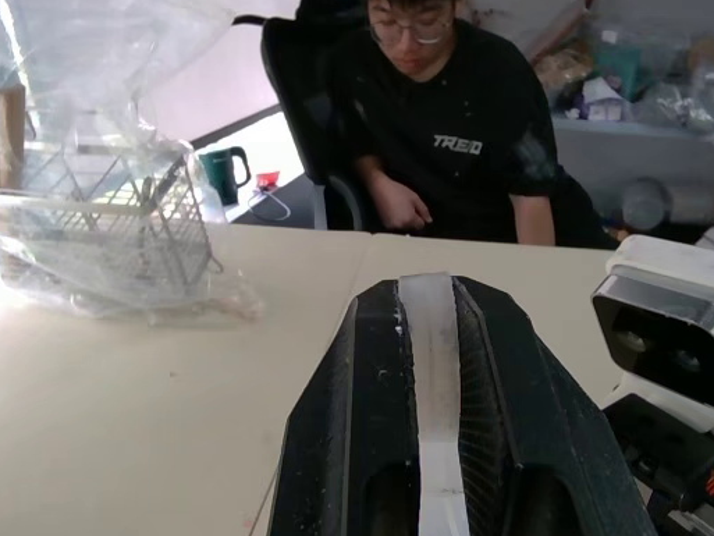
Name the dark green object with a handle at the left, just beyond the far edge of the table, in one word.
Mug

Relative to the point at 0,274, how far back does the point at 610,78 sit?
roughly 0.880m

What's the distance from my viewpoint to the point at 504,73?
roughly 0.947m

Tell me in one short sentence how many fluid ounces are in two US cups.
Two US cups contain 16 US fluid ounces.

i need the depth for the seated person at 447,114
roughly 0.963m

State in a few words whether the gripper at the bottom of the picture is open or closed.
It looks closed

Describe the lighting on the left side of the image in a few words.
Bright and somewhat washed out

